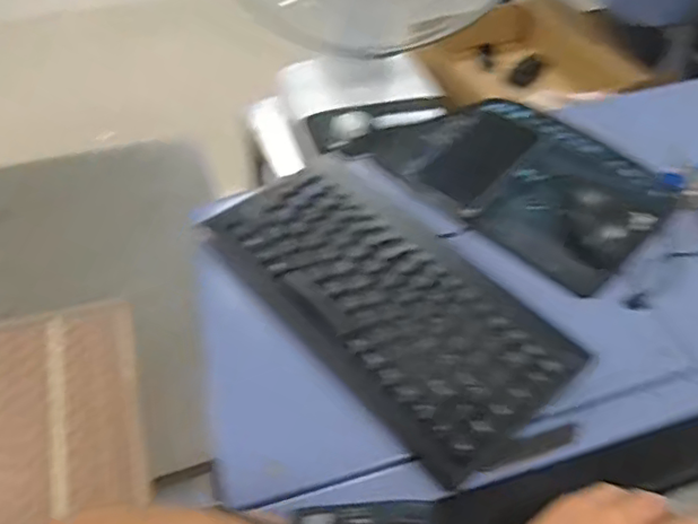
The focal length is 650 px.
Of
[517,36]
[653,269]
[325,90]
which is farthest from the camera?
[517,36]

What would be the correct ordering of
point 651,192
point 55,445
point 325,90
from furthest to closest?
point 325,90 → point 55,445 → point 651,192

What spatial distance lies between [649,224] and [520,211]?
119mm

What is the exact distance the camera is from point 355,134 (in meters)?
1.00

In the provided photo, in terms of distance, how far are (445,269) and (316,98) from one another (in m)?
0.69

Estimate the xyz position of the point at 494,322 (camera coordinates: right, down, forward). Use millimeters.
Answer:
(108, 45, 482)

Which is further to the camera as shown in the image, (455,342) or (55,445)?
(55,445)

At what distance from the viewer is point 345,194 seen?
0.56 m

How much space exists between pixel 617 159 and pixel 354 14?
0.59 metres

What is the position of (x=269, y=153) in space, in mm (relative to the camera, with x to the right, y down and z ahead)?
(-143, -195, 1165)

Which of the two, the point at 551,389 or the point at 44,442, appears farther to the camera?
the point at 44,442

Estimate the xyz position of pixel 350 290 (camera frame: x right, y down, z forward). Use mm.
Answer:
(1, 22, 497)

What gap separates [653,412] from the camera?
17.99 inches

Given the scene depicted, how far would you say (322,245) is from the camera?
526 mm

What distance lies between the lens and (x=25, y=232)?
93.7cm

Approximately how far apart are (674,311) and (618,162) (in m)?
0.19

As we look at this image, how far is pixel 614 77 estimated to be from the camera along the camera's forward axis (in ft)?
4.26

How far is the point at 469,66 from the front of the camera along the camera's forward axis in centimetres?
124.8

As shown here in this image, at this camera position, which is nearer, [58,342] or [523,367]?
[523,367]

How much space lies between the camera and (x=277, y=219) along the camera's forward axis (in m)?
0.54

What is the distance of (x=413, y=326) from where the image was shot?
18.87 inches

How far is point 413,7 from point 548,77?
0.33 meters

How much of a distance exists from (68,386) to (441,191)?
1.624 ft
